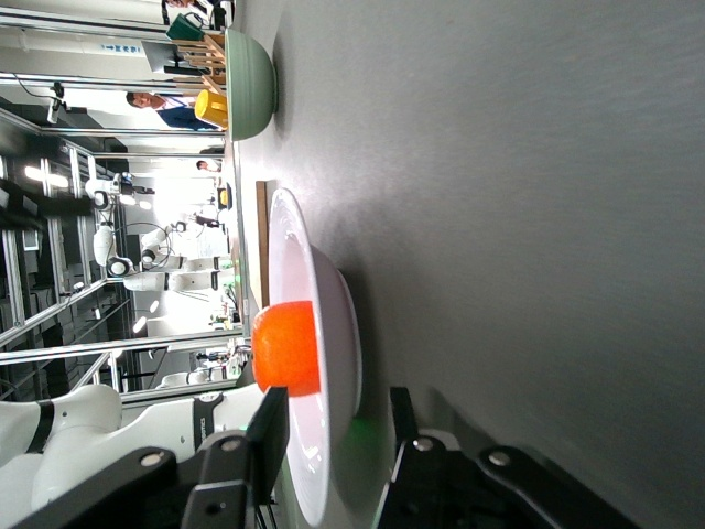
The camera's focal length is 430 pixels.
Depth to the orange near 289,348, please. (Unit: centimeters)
23.8 cm
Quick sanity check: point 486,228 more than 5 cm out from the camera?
yes
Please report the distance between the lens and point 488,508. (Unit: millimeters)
102 mm
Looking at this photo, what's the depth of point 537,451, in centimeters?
11.2 cm
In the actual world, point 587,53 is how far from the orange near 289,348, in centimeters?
19.4 cm
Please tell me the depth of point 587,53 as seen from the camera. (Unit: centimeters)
8.9 cm
